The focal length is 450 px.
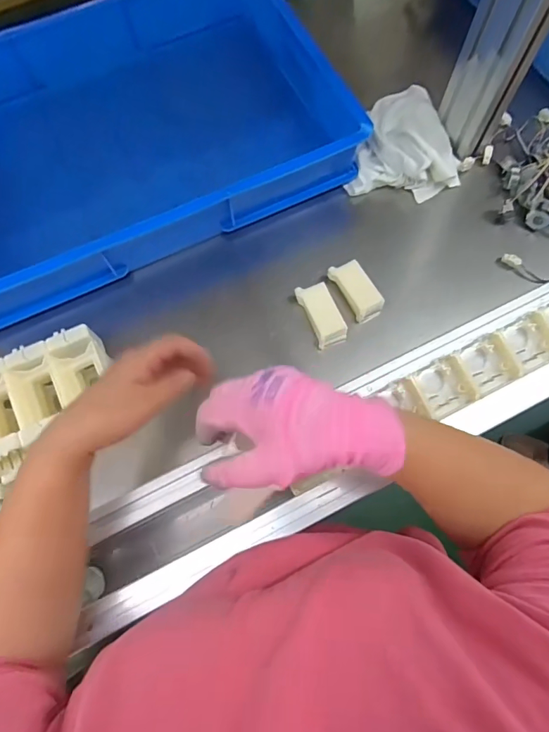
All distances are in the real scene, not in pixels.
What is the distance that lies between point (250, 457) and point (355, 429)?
7.4 cm

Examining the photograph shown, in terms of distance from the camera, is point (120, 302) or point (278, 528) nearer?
point (278, 528)

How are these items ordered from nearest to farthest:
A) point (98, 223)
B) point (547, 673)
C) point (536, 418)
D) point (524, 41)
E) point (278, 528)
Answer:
point (547, 673) < point (278, 528) < point (524, 41) < point (98, 223) < point (536, 418)

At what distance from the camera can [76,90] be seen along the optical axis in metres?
0.740

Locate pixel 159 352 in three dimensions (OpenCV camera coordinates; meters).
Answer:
(-0.092, -0.011, 0.358)

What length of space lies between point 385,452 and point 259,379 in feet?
0.326

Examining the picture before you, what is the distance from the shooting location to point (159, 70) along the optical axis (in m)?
0.773

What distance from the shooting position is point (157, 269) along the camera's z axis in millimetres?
663

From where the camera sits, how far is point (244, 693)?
230 millimetres

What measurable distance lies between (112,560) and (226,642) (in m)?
0.286

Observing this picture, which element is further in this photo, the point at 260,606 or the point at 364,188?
the point at 364,188

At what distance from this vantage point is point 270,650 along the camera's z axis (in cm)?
25.3

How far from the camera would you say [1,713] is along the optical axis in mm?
254

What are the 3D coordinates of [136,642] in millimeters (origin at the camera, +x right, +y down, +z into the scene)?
(-87, 173, 282)

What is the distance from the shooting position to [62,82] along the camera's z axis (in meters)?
0.723

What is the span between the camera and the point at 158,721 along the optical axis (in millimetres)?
222

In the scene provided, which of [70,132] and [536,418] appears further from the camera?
[536,418]

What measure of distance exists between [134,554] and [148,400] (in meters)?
0.259

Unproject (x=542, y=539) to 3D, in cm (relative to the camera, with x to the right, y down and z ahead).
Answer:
(16.9, 11.0, 28.4)

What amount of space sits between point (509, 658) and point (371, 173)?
0.628 meters

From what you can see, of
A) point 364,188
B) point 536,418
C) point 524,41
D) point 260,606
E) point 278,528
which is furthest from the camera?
point 536,418

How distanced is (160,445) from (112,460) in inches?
2.72

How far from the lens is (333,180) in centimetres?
67.0
